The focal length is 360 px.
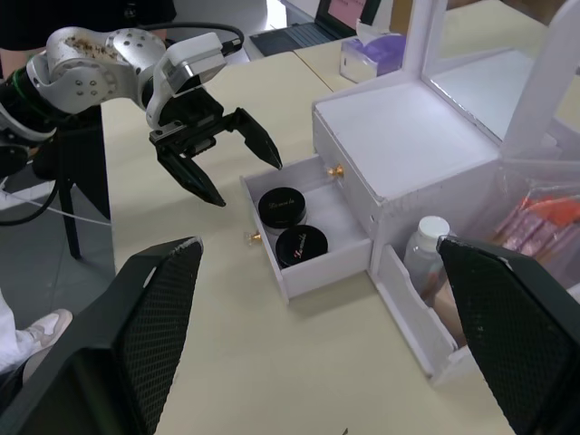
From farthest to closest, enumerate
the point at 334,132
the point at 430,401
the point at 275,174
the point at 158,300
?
the point at 275,174
the point at 334,132
the point at 430,401
the point at 158,300

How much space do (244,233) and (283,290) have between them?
4.15 inches

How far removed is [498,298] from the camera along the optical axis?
76mm

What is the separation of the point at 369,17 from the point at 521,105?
0.909 meters

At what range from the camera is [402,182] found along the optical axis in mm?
289

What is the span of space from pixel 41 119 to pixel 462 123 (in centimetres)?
40.3

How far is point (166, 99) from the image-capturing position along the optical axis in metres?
0.302

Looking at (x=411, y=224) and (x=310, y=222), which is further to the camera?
(x=310, y=222)

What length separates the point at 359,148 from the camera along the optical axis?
12.82 inches

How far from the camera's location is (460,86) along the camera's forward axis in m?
0.356

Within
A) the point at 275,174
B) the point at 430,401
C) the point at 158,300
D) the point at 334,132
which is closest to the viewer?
the point at 158,300

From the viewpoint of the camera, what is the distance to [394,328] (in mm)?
335

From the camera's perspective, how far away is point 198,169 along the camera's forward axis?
0.320 meters

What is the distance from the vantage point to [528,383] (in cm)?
6.8

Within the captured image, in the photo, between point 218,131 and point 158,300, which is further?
point 218,131

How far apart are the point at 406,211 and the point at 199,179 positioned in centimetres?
17.9

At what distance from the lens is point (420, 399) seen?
294 millimetres

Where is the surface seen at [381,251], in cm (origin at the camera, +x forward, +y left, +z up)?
(32.8, -8.5, -3.6)

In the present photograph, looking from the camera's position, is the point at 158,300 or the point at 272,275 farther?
the point at 272,275

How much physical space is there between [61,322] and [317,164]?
1.083 m

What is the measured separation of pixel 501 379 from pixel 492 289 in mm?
19

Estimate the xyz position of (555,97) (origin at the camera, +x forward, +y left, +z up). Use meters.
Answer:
(0.276, -0.209, 0.090)

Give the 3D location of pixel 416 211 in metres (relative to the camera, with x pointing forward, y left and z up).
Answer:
(0.307, -0.110, 0.001)
